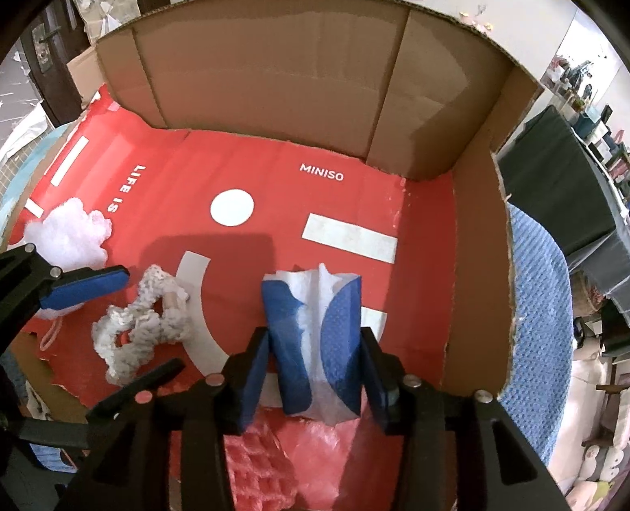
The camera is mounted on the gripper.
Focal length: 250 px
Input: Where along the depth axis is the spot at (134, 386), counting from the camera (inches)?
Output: 2.9 inches
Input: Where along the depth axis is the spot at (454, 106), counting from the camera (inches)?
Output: 4.7 inches
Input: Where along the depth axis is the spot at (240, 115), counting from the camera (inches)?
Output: 7.1 inches
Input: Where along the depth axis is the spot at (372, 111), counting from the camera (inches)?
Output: 5.8 inches
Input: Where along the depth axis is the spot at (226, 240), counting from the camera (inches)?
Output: 6.2 inches
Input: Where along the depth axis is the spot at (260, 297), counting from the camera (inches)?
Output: 5.7 inches
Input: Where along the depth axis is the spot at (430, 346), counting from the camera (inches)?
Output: 4.7 inches
